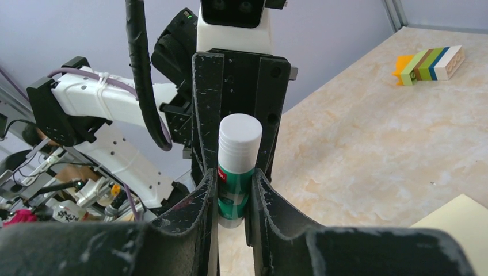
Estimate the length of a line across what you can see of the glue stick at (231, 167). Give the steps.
True span ~ 1.7 cm
Edge pixels: (218, 165), (253, 171)
Span in pixels = sqrt((253 - 218)**2 + (171 - 165)**2) = 36 px
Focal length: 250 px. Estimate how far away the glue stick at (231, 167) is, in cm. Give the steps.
Depth = focal length * true span / span in pixels = 250 * 1.7 / 36 = 11.8 cm
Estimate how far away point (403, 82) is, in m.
0.536
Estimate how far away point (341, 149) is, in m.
0.522
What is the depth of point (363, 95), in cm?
60.1
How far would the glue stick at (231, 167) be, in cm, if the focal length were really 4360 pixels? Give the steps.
Depth = focal length * true span / span in pixels = 4360 * 1.7 / 36 = 205.9 cm
